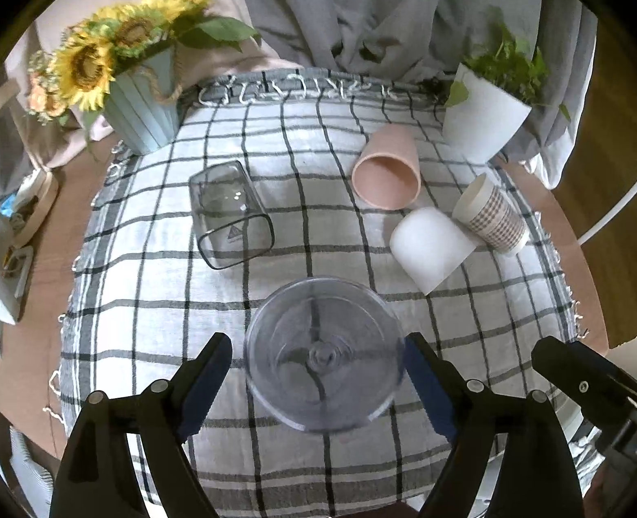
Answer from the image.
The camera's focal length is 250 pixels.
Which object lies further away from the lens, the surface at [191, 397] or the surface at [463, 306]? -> The surface at [463, 306]
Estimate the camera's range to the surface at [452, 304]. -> Approx. 22.9 cm
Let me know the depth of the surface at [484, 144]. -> Approx. 31.8 cm
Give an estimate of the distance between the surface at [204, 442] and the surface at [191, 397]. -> Approx. 15.0 cm
